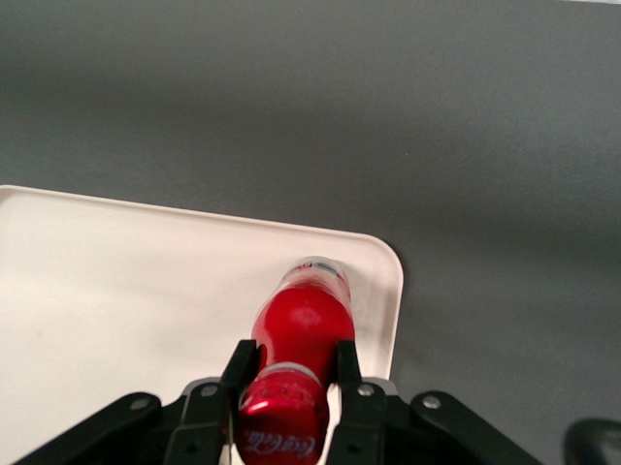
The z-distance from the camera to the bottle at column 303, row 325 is 15 centimeters.
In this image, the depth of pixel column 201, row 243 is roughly 30 centimeters.
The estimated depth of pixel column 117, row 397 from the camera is 30 centimeters.
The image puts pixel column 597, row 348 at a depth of 28 centimeters.
